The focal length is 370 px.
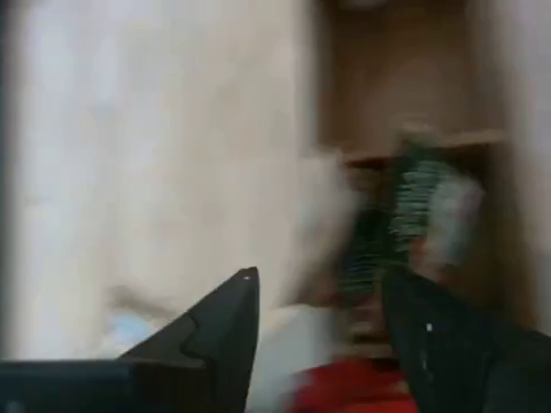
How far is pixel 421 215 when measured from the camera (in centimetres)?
14.7

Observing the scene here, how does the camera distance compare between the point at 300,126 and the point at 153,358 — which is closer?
the point at 153,358

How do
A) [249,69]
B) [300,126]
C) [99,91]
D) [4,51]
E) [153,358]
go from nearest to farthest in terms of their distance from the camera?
[153,358] → [300,126] → [249,69] → [99,91] → [4,51]

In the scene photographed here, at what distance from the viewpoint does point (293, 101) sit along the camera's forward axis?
0.732 feet

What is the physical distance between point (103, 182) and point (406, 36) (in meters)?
0.239

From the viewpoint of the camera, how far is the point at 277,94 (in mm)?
229

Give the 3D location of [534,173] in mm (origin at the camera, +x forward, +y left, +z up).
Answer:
(162, -115, 15)

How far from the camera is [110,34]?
12.24 inches

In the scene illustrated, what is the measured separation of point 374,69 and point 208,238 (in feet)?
0.466

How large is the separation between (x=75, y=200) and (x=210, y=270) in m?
0.150

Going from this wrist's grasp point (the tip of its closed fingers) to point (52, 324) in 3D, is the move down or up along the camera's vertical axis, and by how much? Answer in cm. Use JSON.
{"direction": "down", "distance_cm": 7.7}

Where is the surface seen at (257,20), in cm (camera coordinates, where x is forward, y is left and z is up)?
(24.2, 1.2, 12.1)

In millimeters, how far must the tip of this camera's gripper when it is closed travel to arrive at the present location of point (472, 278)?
98

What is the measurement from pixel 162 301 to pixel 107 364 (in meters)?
0.233

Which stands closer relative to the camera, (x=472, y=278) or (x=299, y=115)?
(x=472, y=278)

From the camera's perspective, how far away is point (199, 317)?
0.238ft

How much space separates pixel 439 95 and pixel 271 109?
3.78 inches

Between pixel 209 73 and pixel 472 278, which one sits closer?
pixel 472 278

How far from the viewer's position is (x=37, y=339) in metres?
0.314

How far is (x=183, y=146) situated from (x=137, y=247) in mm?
81

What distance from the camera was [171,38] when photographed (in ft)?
0.910

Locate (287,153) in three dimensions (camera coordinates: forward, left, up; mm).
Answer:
(221, -7, 32)

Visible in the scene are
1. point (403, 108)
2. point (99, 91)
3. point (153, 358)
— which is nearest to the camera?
point (153, 358)

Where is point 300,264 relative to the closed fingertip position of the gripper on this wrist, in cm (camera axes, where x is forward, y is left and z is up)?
(10.1, -0.2, -1.3)

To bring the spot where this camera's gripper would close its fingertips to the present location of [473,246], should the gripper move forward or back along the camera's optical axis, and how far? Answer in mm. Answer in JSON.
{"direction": "forward", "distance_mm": 59}

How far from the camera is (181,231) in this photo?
0.253 metres

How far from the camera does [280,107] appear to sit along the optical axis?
227 millimetres
